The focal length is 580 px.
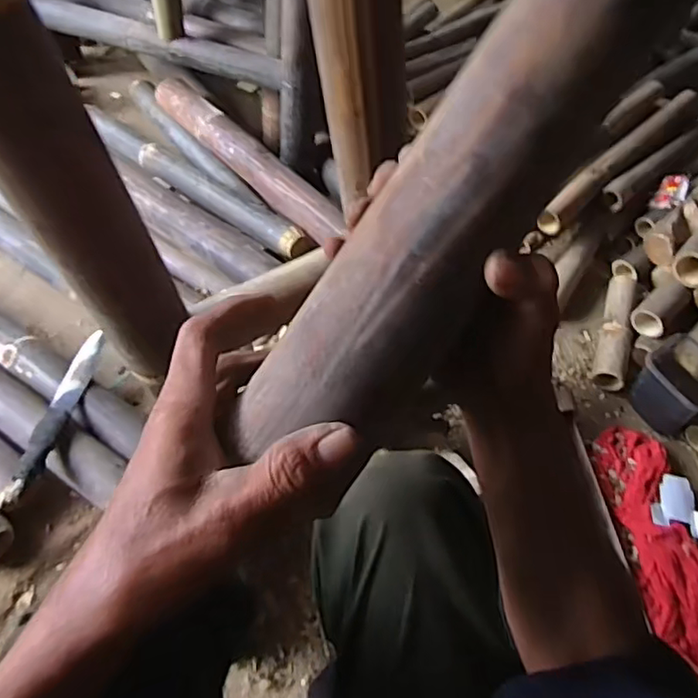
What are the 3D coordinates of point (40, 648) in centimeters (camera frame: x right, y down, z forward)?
(-12.0, 11.6, 26.1)

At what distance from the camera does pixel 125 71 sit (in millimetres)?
1516

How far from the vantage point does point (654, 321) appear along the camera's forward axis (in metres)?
0.946

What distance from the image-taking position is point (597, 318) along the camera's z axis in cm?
104.9

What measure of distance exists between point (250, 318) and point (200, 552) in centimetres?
13.2

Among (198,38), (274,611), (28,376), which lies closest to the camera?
(274,611)

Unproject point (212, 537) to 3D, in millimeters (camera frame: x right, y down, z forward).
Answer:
(-56, 77, 263)

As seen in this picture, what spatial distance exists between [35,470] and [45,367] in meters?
0.173

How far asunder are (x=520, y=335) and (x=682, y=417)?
2.328 ft

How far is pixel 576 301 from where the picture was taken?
1047 millimetres

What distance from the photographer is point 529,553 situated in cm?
37.5

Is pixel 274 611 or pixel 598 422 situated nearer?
pixel 274 611

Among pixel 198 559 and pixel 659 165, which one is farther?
pixel 659 165

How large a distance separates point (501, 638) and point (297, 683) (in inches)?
15.85

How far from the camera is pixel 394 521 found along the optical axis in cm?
45.3

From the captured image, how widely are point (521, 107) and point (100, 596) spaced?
0.901 feet

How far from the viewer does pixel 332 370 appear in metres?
0.281

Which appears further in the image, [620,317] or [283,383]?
[620,317]

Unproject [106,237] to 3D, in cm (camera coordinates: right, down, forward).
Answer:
(-15.6, -7.4, 38.6)

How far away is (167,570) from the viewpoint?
0.261m

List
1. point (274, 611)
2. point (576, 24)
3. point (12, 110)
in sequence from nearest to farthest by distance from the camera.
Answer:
point (576, 24) < point (12, 110) < point (274, 611)

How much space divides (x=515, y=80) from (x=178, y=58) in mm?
1079

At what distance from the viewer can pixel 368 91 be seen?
1.298ft
